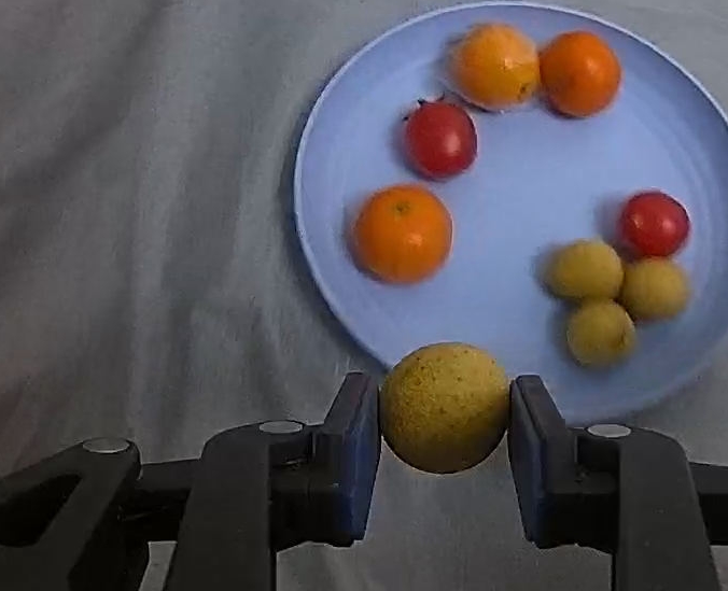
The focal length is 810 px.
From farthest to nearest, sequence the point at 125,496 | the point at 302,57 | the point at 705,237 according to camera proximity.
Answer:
the point at 302,57
the point at 705,237
the point at 125,496

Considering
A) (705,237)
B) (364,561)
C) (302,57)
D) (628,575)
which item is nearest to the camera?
(628,575)

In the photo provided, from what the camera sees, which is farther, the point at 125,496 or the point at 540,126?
the point at 540,126

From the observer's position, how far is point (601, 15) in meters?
0.38

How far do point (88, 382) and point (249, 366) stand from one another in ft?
0.20

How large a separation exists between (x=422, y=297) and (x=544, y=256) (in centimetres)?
5.4

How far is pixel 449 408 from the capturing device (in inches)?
5.39

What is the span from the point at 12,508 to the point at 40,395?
0.566ft

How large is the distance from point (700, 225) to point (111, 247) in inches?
9.70

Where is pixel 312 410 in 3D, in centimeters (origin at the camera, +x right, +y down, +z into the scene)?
(-2.0, 4.3, 30.0)

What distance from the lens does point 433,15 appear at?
1.130ft

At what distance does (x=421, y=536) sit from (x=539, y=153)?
0.17m

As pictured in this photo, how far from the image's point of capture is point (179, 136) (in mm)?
348

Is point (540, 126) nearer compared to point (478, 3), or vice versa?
point (540, 126)

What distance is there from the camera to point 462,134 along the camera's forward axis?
0.32m

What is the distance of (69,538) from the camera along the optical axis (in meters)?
0.08

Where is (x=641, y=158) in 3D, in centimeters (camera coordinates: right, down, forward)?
(12.3, -6.0, 33.8)

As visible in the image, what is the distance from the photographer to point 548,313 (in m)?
0.31

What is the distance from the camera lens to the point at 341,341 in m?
0.31

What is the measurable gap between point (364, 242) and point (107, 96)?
0.382 ft

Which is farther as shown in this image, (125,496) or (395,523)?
(395,523)

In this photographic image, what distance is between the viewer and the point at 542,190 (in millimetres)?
335

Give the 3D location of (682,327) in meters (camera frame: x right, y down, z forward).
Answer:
(0.127, 0.015, 0.304)
